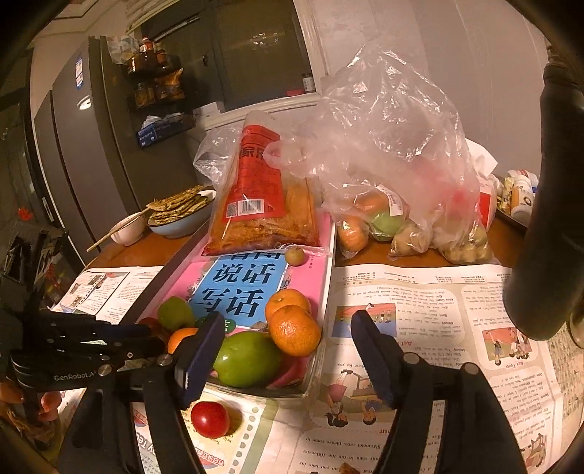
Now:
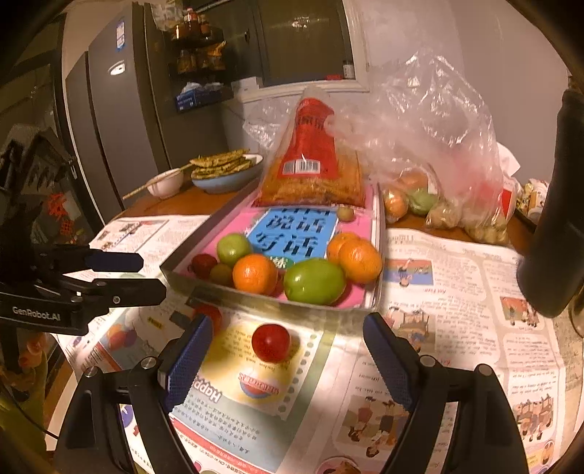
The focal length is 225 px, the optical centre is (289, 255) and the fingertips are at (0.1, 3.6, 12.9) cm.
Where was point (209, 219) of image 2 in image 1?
[159, 274]
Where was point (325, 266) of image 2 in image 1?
[254, 343]
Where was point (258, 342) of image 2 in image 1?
[196, 421]
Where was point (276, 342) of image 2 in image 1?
[212, 422]
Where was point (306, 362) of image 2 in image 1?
[249, 436]
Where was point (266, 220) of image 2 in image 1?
[214, 271]
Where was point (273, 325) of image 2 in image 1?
[209, 403]
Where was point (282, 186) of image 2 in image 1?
[227, 232]
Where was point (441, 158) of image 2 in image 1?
[400, 175]
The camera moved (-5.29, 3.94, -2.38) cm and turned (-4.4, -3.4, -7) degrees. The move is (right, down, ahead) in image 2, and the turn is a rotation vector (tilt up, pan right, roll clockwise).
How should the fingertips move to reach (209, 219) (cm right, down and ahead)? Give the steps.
In image 1: (159, 274)
Lens distortion: too large to triangulate
Depth ~ 29.7 cm
Right of the camera ~ -11.3 cm
Down from the camera ~ -5.0 cm
Offset = (right, down, depth) - fingertips = (-11.3, -5.0, 29.7) - (0.1, 3.6, 12.9) = (-11.4, -8.6, 16.8) cm
Between the fingers? no
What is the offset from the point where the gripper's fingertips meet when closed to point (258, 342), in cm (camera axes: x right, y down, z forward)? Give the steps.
In image 1: (196, 421)
Lens distortion: too large to triangulate
Depth ~ 15.8 cm
Right of the camera ~ -2.3 cm
Down from the camera ~ 6.5 cm
Offset = (right, down, depth) - fingertips = (-2.3, 6.5, 15.8) - (0.1, 3.6, 12.9) = (-2.4, 2.9, 2.9) cm
Between the fingers? no
